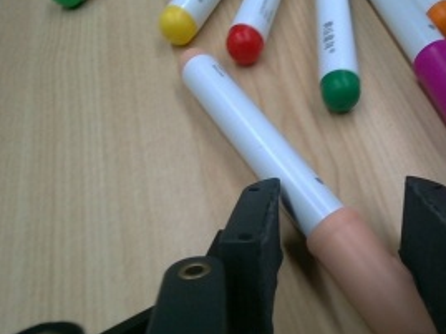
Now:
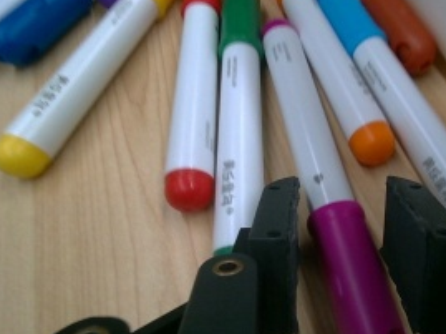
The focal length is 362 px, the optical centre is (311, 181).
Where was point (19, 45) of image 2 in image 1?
out of view
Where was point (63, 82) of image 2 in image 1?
out of view
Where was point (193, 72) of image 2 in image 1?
out of view
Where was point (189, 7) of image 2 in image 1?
out of view
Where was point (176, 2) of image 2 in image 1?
out of view
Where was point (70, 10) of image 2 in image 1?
out of view
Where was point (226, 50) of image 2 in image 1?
out of view
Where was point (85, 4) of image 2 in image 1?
out of view
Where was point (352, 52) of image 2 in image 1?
out of view
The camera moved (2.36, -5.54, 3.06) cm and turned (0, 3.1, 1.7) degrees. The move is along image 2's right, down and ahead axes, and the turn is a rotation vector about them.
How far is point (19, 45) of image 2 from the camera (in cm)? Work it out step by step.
Match in image 1: out of view, so can't triangulate
Estimated depth ≈ 14.0 cm
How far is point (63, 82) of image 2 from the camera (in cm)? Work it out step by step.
Match in image 1: out of view, so can't triangulate
Estimated depth ≈ 12.5 cm
